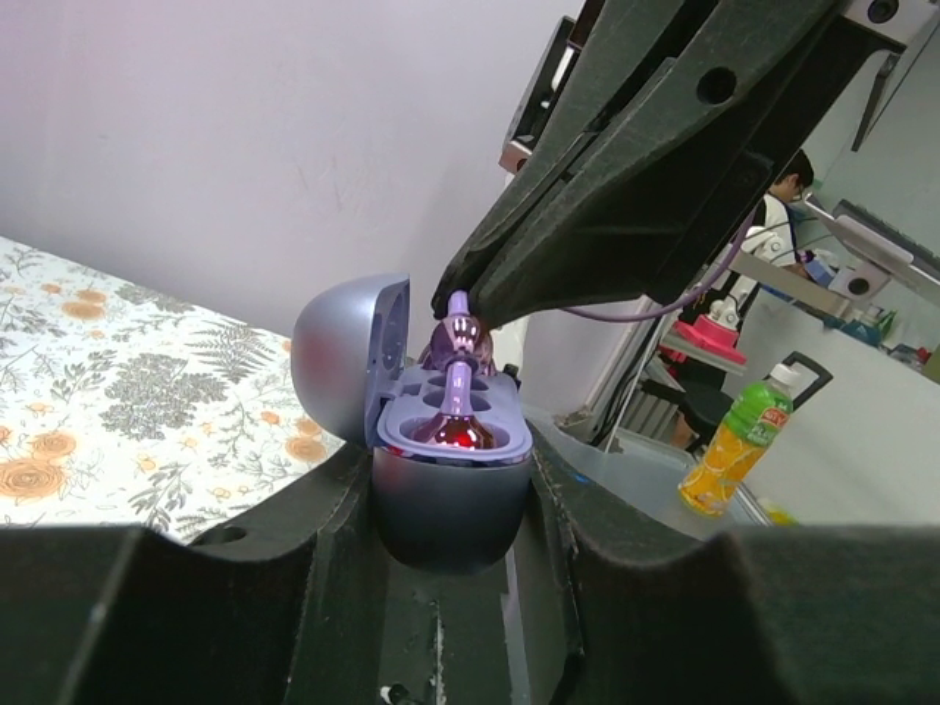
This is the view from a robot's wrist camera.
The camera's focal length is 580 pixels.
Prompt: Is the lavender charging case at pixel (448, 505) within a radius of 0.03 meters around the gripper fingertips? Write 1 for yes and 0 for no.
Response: 0

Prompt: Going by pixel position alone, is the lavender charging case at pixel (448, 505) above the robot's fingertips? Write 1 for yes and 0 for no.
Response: 0

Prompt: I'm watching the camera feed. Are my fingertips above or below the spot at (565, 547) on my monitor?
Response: above

